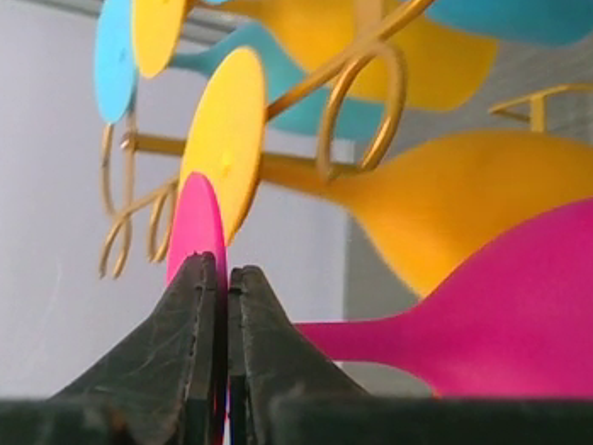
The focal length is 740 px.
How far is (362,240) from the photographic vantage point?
0.79 metres

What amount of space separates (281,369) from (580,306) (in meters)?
0.10

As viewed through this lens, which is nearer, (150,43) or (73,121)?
(150,43)

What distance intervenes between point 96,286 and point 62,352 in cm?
7.5

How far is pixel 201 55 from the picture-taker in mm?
420

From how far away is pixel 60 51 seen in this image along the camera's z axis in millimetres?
771

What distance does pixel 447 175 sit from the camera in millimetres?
258

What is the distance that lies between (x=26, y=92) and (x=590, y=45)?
0.54m

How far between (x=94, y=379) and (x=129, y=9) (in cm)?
32.1

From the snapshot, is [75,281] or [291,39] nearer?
[291,39]

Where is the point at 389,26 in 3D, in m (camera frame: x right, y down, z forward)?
(0.022, -0.046, 0.173)

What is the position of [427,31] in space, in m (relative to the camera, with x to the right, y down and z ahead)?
(0.061, -0.091, 0.351)

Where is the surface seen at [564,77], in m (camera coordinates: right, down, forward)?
(0.202, -0.111, 0.569)

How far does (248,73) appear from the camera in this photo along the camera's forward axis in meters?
0.22

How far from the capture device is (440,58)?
0.36 metres

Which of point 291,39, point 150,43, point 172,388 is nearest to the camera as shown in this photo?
point 172,388

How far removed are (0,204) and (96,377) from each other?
69.4cm

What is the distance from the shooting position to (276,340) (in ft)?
0.33

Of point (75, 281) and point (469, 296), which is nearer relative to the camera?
point (469, 296)

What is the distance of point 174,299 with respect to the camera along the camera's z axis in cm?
11.6

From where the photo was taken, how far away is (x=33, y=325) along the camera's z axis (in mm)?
723

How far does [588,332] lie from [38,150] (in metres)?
0.68

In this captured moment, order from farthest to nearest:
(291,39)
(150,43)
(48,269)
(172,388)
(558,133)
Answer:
(48,269) > (558,133) > (291,39) > (150,43) > (172,388)
